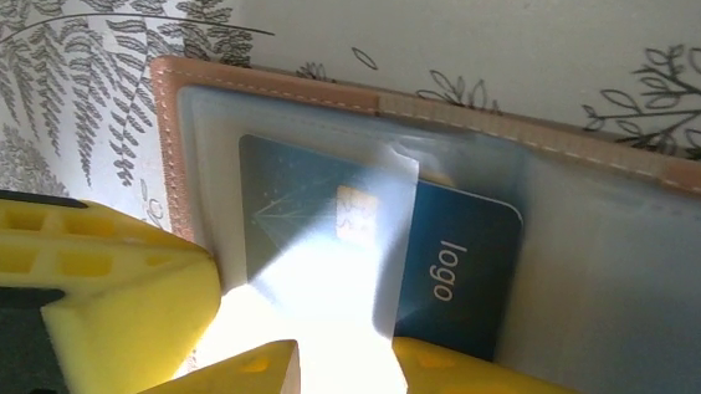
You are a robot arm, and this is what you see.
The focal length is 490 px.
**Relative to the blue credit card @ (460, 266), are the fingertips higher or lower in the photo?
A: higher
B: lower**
B

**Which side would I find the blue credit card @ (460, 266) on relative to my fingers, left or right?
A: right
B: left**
A

